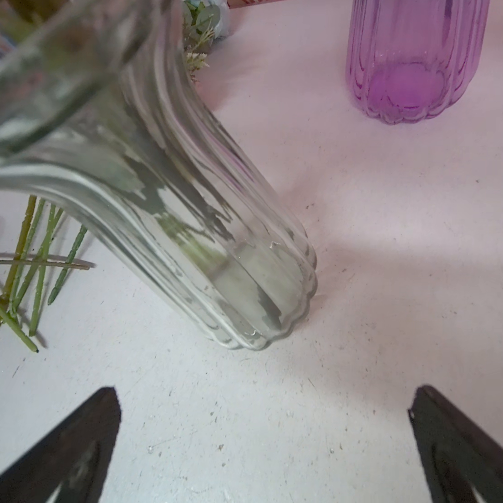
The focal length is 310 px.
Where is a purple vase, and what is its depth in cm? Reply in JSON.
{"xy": [420, 7], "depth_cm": 20.0}
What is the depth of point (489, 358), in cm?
18.9
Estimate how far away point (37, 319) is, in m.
0.304
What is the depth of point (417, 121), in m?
0.271
